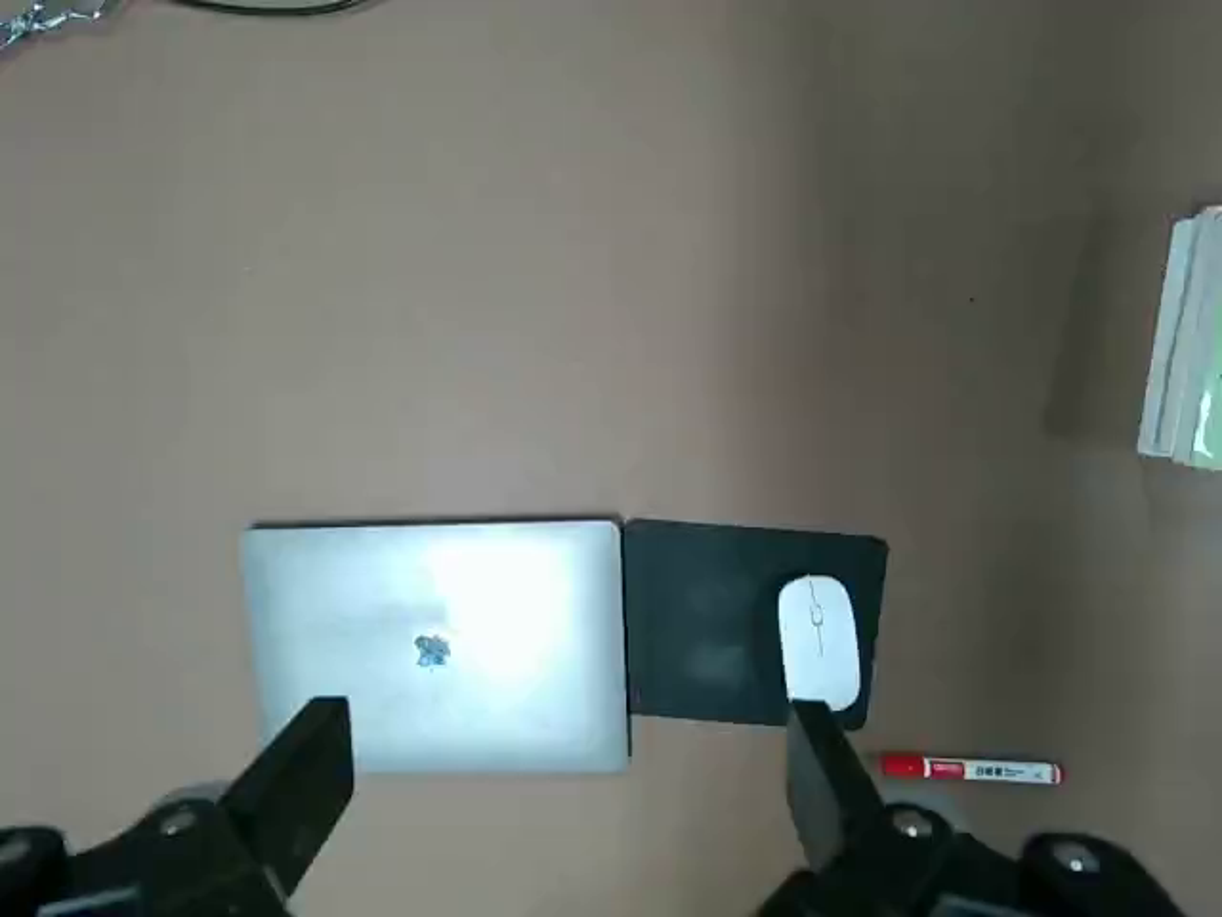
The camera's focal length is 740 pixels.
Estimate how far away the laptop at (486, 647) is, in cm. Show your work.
Real size ≈ 30.4 cm
Opposite edges: (254, 652), (623, 645)
Size in the image = √((623 - 254)² + (652 - 645)²) = 369 px
Depth = focal length × real size / size in the image = 740 × 30.4 / 369 = 61.0 cm
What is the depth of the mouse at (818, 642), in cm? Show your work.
Real size ≈ 5.7 cm
Opposite edges: (781, 647), (855, 639)
Size in the image = √((855 - 781)² + (647 - 639)²) = 74 px
Depth = focal length × real size / size in the image = 740 × 5.7 / 74 = 57.0 cm
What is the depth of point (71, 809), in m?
0.642
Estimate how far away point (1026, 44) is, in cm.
52.6
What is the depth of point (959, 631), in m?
0.589
